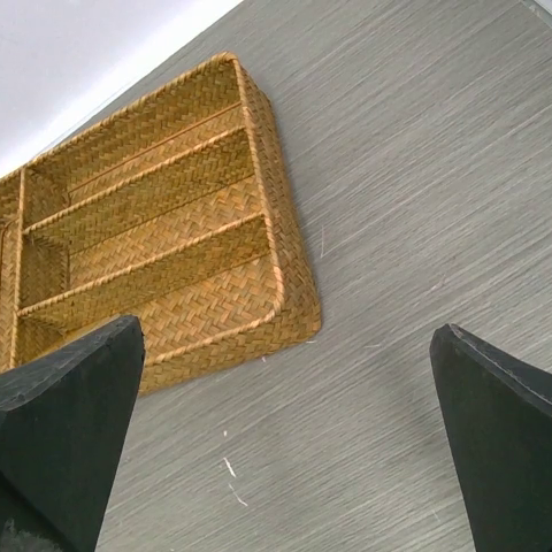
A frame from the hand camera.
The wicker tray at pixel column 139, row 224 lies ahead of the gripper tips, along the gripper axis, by 26.4 cm.
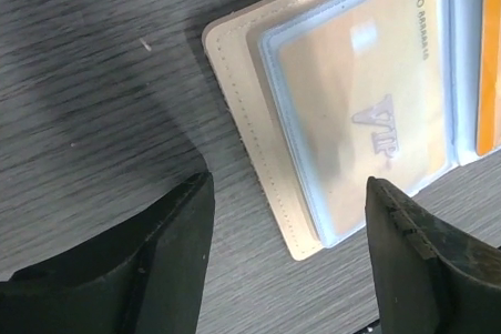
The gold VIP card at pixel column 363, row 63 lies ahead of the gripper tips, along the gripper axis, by 2.7 cm.
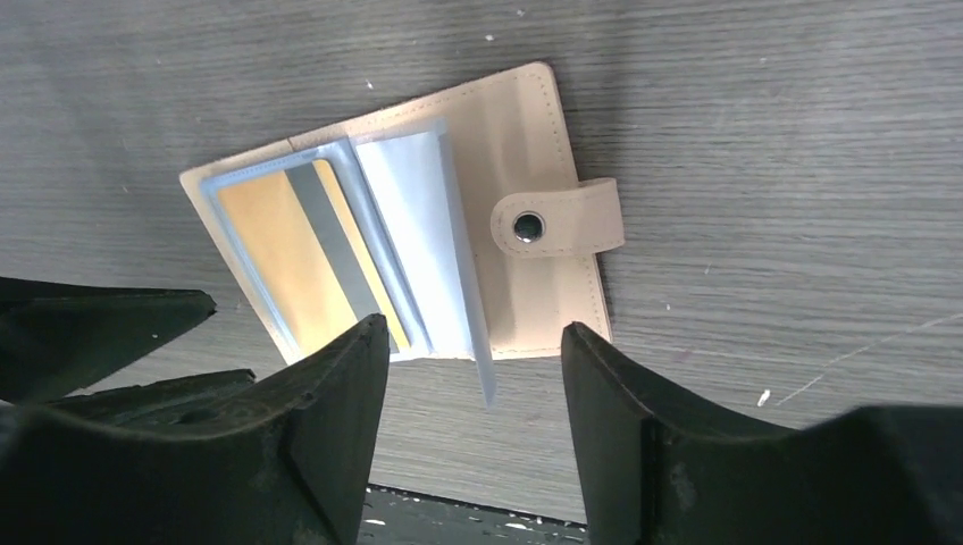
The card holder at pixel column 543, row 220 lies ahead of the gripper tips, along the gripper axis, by 4.1 cm.
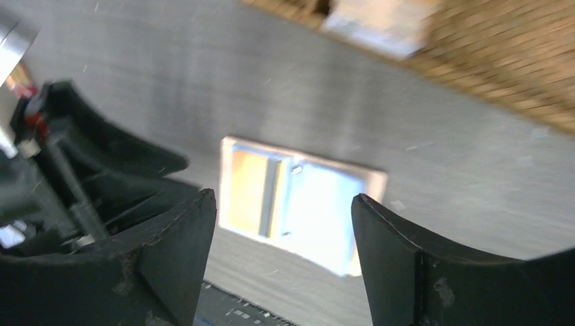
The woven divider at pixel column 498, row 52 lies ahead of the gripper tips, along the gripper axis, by 10.4 cm.
